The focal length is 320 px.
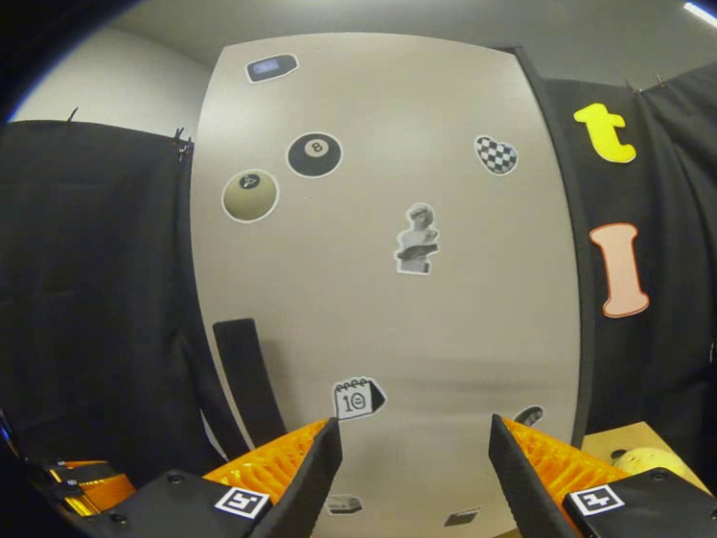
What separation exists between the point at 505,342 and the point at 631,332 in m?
0.744

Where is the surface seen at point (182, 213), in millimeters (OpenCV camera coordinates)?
(-725, -268, 1091)

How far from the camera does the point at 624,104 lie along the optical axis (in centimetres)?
64.2

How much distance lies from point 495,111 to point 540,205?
141 mm

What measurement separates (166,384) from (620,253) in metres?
1.588

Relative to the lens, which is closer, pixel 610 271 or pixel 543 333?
pixel 543 333

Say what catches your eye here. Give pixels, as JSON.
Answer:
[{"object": "handle", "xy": [249, 375]}]

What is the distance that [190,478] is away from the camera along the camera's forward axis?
0.225 feet

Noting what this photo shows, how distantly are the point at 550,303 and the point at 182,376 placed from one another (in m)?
1.166

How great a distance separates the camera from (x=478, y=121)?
0.295 metres

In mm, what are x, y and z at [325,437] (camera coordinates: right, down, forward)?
(-19, 89, 126)

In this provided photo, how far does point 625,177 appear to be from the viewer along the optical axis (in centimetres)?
65.4

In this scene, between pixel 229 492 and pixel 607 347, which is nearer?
pixel 229 492

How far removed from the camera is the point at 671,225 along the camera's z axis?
0.569m

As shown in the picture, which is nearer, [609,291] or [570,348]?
[570,348]

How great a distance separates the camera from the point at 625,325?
2.098 ft

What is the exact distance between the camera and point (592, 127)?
27.42 inches

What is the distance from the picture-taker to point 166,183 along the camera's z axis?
3.652 feet
